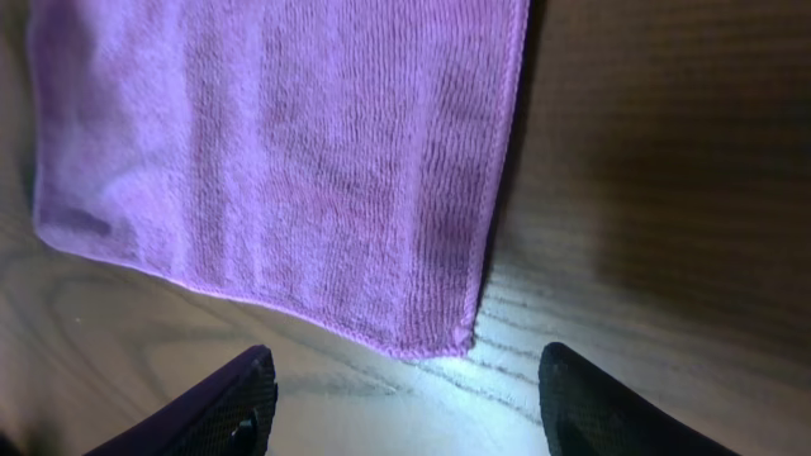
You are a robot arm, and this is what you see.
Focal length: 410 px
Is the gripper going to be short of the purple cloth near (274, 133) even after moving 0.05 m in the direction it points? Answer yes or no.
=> yes
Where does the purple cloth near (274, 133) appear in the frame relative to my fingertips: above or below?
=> above
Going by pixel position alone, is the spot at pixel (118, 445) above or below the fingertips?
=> below
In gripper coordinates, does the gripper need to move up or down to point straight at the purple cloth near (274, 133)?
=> up
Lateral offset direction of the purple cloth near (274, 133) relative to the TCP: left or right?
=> left
